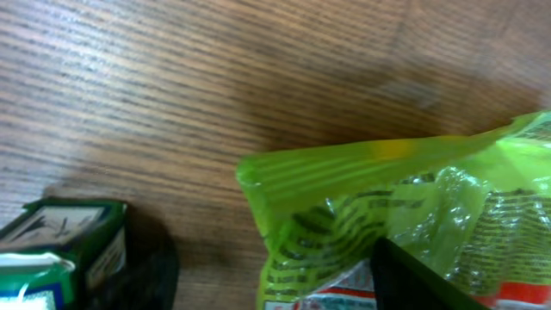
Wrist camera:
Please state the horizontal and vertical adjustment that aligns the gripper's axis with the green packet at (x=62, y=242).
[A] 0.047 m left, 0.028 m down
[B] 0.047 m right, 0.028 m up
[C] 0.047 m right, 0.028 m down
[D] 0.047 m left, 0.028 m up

D

